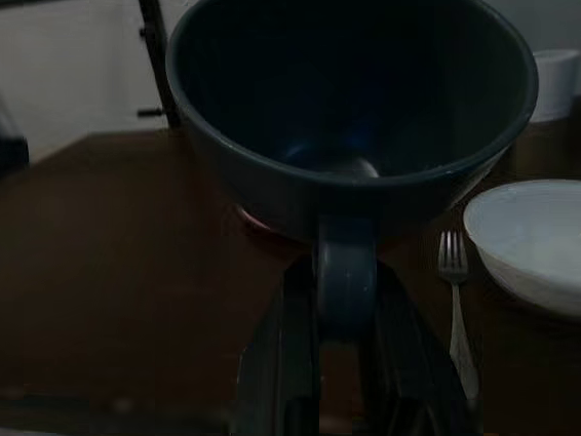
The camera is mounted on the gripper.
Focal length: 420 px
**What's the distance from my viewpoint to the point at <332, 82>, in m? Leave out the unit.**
0.148

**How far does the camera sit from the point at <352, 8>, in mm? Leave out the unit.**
130

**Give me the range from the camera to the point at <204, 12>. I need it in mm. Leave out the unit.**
111

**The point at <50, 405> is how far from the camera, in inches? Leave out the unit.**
11.2

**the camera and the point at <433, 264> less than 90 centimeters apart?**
yes

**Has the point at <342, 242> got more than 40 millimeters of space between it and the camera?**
yes

